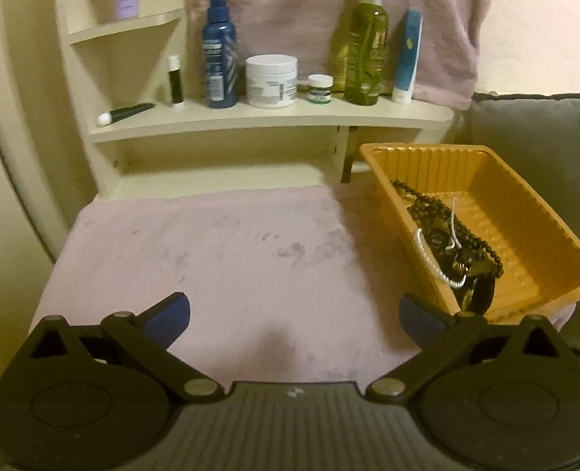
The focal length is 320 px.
**Question:** how far away is the spot at (373,366) from the camera in this shot
[mm] Digits only.
**Answer:** 226

**Question:** Camera distance of the spot at (371,129)? [mm] Digits only.
**Answer:** 400

**Question:** Between the spot at (277,111) and the spot at (318,130), which is at greater depth?
**Answer:** spot at (318,130)

**Question:** Please determine whether the spot at (70,248) is closer to the camera than the spot at (352,343).
**Answer:** No

**Question:** What depth does the camera see the spot at (119,385) at? [mm] Digits only.
**Answer:** 56

**Question:** How much is the distance from the spot at (277,111) to the spot at (352,343)? [mm] Digits only.
**Answer:** 264

